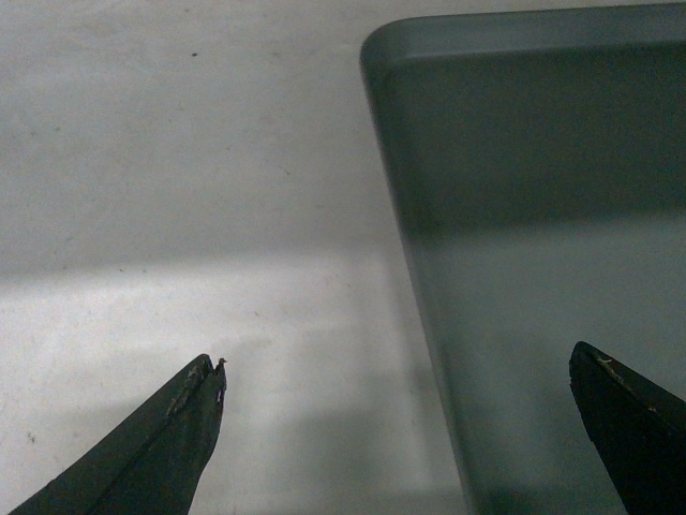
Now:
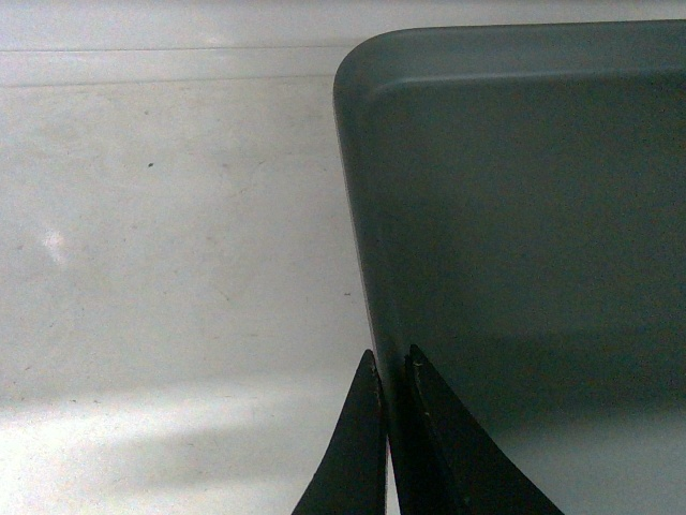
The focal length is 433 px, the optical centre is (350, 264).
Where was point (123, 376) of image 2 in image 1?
[175, 246]
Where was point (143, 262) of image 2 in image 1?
[191, 140]
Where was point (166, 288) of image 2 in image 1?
[219, 163]
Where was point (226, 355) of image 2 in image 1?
[290, 226]
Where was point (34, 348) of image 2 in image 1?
[76, 220]
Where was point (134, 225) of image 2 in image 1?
[180, 108]
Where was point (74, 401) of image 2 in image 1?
[121, 271]
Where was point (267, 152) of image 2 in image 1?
[320, 42]
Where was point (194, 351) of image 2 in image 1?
[254, 222]
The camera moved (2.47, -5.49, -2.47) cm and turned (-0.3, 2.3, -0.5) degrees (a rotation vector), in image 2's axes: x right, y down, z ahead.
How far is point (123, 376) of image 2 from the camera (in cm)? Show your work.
Match in image 1: (175, 246)
Lens distortion: small
Corrected for the turn = (175, 246) rotated by (0.3, -2.3, 0.5) degrees = (155, 242)
Parallax in y = 242 - 376 = -134 px
Pixels from centre = 242 - 264 = -22 px
Depth = (focal length * move down - pixels from centre * move ahead) / parallax = (433 * (-5.49) - (-22) * (-2.47)) / (-134) = (-2377.17 - 54.34) / (-134) = -2431.51 / (-134) = 18.1 cm
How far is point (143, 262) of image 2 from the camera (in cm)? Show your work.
Match in image 1: (191, 140)
Lens distortion: small
Corrected for the turn = (191, 140) rotated by (0.3, -2.3, 0.5) degrees = (172, 134)
Parallax in y = 134 - 262 = -128 px
Pixels from centre = 134 - 264 = -130 px
Depth = (focal length * move down - pixels from centre * move ahead) / parallax = (433 * (-5.49) - (-130) * (-2.47)) / (-128) = (-2377.17 - 321.1) / (-128) = -2698.27 / (-128) = 21.1 cm
